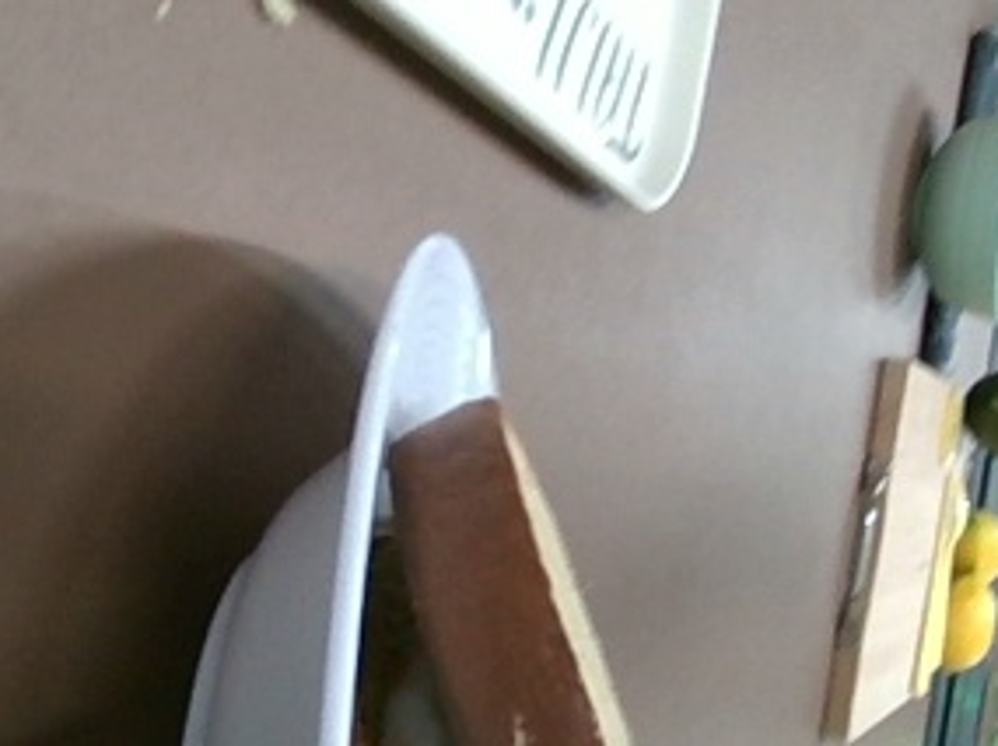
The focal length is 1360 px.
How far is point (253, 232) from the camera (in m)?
0.252
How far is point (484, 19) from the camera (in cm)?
31.2
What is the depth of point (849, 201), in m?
0.680
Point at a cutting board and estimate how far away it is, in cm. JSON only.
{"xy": [905, 537], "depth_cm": 88.9}
